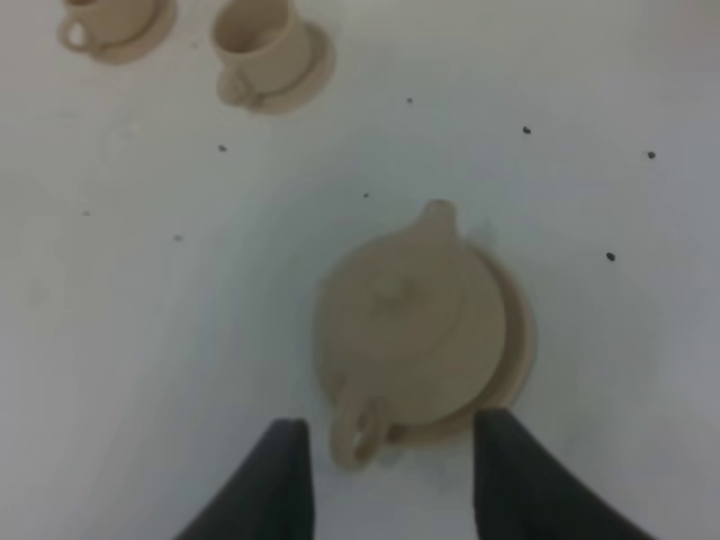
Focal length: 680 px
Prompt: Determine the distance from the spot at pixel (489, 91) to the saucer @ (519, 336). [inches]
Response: Around 6.0in, point to point.

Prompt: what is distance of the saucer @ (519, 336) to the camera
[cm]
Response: 33.0cm from the camera.

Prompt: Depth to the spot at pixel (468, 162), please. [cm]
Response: Depth: 38.6cm.

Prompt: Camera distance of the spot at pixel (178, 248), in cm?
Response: Looks like 41.0cm.

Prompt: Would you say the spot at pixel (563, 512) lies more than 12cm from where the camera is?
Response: No.

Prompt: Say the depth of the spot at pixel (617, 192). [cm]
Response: It's roughly 35.1cm from the lens.

